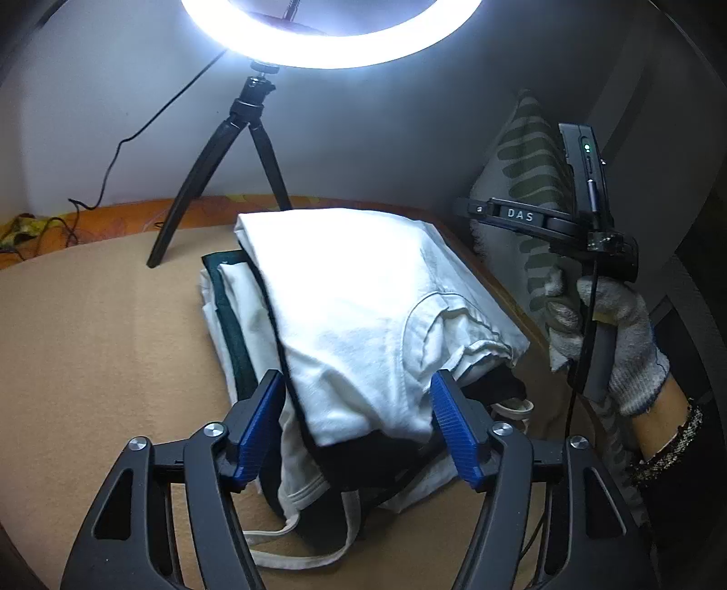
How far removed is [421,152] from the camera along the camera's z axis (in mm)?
419

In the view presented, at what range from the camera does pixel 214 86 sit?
0.212 metres

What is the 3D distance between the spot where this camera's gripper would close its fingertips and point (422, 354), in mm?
33

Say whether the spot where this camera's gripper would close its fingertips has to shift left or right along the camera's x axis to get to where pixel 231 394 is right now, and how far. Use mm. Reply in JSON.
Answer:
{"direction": "left", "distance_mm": 72}

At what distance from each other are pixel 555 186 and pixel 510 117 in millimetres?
172

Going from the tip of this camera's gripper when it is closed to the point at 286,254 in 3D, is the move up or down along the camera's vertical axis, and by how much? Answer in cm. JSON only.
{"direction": "up", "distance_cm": 6.0}

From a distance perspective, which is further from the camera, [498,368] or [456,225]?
[456,225]

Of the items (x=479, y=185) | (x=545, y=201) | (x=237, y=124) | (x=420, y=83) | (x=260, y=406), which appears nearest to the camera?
(x=260, y=406)

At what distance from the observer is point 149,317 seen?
0.175m

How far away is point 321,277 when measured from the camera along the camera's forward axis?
141 millimetres

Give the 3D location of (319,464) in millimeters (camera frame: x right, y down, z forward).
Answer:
(-16, 66, 99)

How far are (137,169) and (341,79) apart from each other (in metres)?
0.274

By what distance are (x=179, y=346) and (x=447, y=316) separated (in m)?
0.189

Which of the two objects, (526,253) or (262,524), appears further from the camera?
(526,253)

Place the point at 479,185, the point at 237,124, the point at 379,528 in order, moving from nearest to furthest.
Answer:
the point at 379,528 → the point at 237,124 → the point at 479,185

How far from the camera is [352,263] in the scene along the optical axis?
6.32 inches

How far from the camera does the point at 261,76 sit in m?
0.174

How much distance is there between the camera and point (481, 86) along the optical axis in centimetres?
34.8

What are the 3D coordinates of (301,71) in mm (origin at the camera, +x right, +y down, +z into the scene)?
(-67, -265, 237)

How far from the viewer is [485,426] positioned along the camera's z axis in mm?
75

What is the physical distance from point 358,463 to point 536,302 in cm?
51.7

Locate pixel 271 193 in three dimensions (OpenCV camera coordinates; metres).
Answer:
(-0.123, -0.152, 0.360)

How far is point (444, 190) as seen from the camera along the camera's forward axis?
522 millimetres

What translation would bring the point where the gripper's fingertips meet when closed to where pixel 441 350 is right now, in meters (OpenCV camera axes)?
(0.044, -0.008, 0.014)

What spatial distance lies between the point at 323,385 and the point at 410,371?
4.6 cm

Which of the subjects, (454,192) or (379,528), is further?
(454,192)

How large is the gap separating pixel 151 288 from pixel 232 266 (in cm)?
9.2
